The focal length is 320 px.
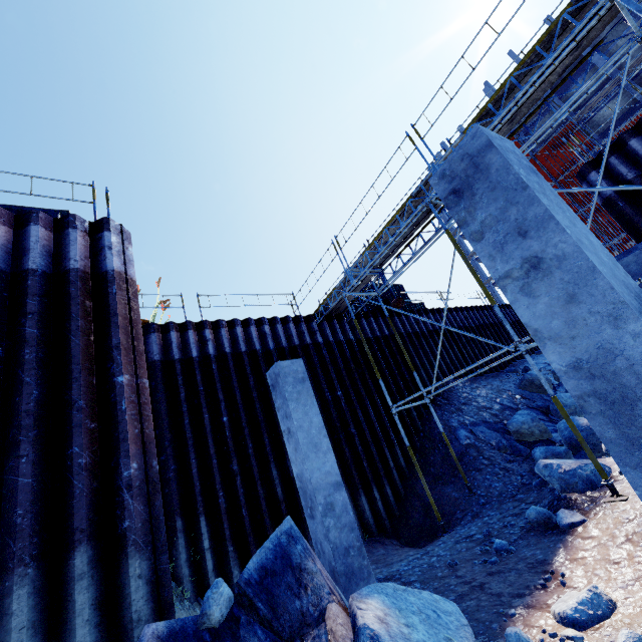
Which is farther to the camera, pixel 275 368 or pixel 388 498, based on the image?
pixel 388 498

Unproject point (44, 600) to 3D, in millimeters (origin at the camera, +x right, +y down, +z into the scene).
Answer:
(-2939, 2971, 3414)

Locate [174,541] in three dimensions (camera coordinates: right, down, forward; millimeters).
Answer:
(-3305, 4952, 7219)

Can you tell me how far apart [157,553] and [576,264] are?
5436 mm

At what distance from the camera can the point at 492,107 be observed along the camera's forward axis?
643 centimetres

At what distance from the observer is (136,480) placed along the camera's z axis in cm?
423

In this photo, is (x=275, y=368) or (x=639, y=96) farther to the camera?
(x=639, y=96)

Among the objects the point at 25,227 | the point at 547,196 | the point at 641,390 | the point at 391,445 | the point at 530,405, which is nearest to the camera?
the point at 641,390

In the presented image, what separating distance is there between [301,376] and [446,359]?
34.5 ft

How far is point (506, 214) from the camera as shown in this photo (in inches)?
104

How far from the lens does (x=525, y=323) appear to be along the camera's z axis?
256cm

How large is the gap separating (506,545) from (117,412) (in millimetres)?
6678

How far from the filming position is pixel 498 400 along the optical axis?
1273cm

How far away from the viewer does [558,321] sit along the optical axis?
2375mm

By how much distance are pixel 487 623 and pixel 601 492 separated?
357cm

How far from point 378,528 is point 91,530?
26.7 feet

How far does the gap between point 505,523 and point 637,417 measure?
245 inches

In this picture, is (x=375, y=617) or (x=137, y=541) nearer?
(x=375, y=617)

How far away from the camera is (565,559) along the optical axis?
4559 mm

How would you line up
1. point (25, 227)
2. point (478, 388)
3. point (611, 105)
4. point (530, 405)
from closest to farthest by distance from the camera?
point (25, 227), point (530, 405), point (478, 388), point (611, 105)

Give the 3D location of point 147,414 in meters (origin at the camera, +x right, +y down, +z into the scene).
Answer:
(-2.64, 1.43, 4.89)

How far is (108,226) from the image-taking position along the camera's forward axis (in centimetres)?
593

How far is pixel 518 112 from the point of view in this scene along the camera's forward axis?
706 centimetres
